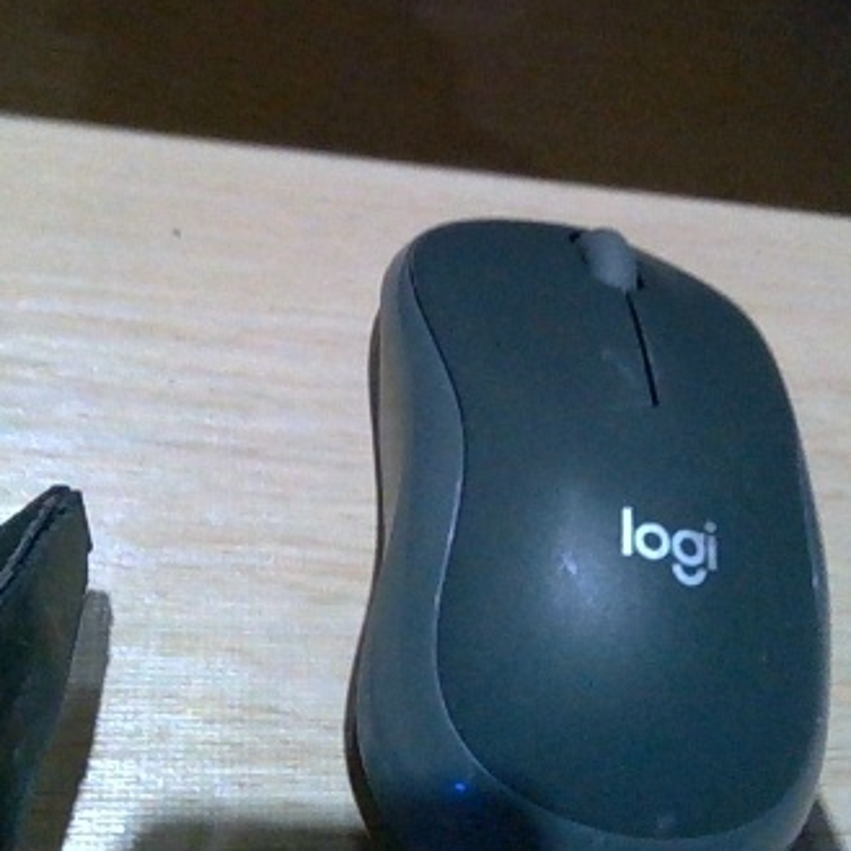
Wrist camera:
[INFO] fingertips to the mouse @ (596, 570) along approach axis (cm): 0.5
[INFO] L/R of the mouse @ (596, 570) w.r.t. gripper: right
